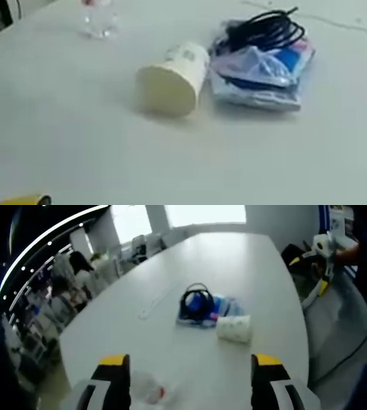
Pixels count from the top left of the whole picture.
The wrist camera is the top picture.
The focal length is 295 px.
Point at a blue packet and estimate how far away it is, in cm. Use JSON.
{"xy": [262, 67], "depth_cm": 36.2}
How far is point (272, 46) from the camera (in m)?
0.394
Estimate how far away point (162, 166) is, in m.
0.277
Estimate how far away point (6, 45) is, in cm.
47.9
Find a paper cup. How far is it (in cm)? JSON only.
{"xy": [171, 81], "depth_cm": 31.5}
